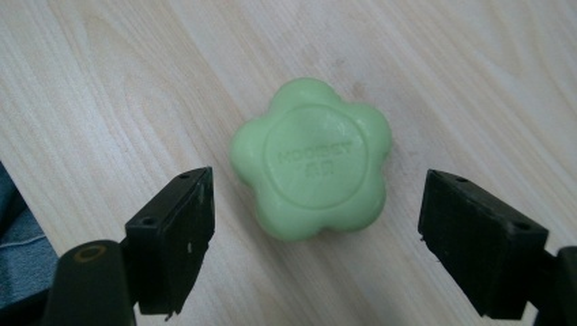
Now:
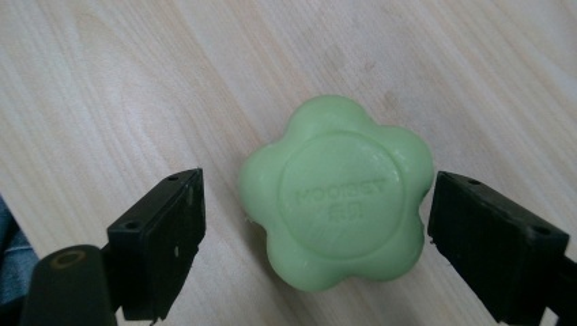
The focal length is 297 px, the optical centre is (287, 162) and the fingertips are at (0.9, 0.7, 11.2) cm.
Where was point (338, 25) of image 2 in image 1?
[312, 27]
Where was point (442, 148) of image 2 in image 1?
[403, 129]
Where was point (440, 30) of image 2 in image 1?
[397, 33]
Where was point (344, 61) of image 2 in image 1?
[319, 58]
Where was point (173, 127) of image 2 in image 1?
[171, 113]
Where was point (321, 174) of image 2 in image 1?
[298, 139]
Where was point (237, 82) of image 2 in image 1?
[227, 74]
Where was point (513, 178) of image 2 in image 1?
[463, 154]
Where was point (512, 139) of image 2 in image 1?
[460, 121]
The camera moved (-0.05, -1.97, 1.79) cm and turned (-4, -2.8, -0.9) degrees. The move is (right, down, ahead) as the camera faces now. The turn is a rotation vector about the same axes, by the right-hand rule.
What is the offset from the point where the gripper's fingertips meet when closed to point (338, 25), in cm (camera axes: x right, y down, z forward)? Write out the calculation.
Same point in image 1: (312, 27)
Lens distortion: small
With the camera's turn undone = (312, 27) rotated by (4, 2.8, 0.9) degrees = (330, 1)
Parallax in y = 1 - 25 = -24 px
Pixels from centre = 1 - 162 = -161 px
Depth = (focal length * move down - pixels from centre * move ahead) / parallax = (297 * (-1.97) - (-161) * 1.79) / (-24) = (-585.09 - (-288.19)) / (-24) = -296.9 / (-24) = 12.4 cm
Right of the camera = (x - centre x) * depth / focal length = (338 - 287) * 12.4 / 297 = 2.1 cm
Down from the camera = (y - centre y) * depth / focal length = (25 - 162) * 12.4 / 297 = -5.7 cm
Offset = (right, down, depth) - fingertips = (2.1, -5.7, 12.4) - (0.9, 0.7, 11.2) = (1.2, -6.4, 1.2) cm
Between the fingers? no
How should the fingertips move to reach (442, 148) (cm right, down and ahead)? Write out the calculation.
Same point in image 1: (403, 129)
Lens distortion: small
With the camera's turn undone = (403, 129) rotated by (4, 2.8, 0.9) degrees = (422, 109)
Parallax in y = 109 - 148 = -39 px
Pixels from centre = 109 - 162 = -53 px
Depth = (focal length * move down - pixels from centre * move ahead) / parallax = (297 * (-1.97) - (-53) * 1.79) / (-39) = (-585.09 - (-94.87)) / (-39) = -490.22 / (-39) = 12.6 cm
Right of the camera = (x - centre x) * depth / focal length = (442 - 287) * 12.6 / 297 = 6.6 cm
Down from the camera = (y - centre y) * depth / focal length = (148 - 162) * 12.6 / 297 = -0.6 cm
Offset = (right, down, depth) - fingertips = (6.6, -0.6, 12.6) - (0.9, 0.7, 11.2) = (5.7, -1.3, 1.4) cm
Between the fingers? no
